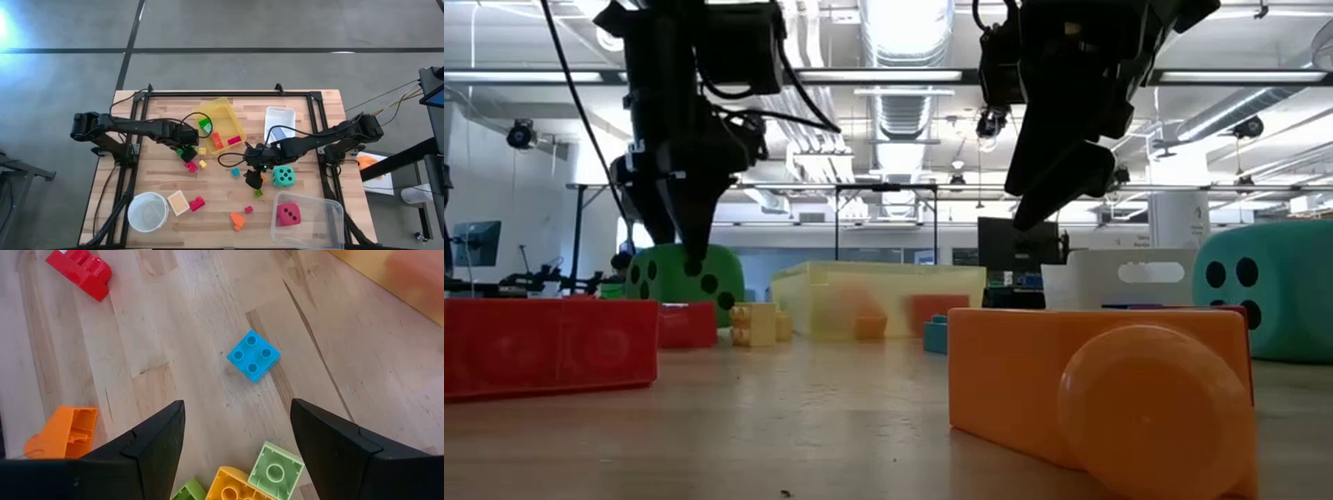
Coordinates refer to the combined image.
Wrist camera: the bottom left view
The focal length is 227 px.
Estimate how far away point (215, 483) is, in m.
0.176
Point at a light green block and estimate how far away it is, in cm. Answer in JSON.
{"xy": [275, 471], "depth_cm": 16.8}
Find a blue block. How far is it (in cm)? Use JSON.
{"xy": [253, 354], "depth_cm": 18.4}
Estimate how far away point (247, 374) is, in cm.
18.4
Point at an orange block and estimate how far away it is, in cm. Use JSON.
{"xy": [238, 485], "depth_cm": 17.5}
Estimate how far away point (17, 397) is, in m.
0.275
